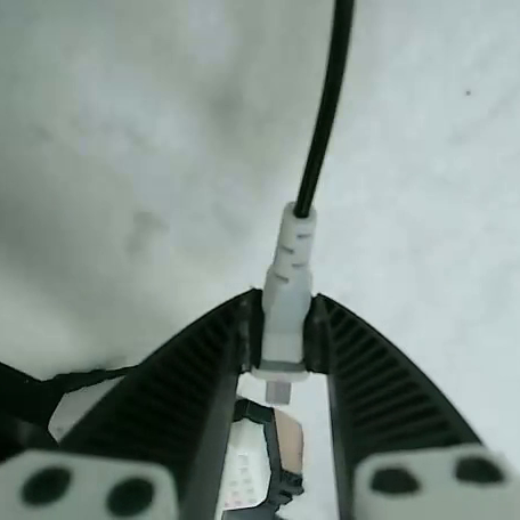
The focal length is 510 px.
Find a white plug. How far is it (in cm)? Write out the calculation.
Position in the image: (289, 283)
Edges: (263, 302), (310, 305)
Size in the image = √((310 - 263)² + (305 - 302)²) = 47 px
Actual size ≈ 1.1 cm
Depth = focal length · actual size / size in the image = 510 · 1.1 / 47 = 11.9 cm
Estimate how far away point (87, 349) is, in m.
0.21
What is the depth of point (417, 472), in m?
0.07
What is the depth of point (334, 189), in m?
0.15
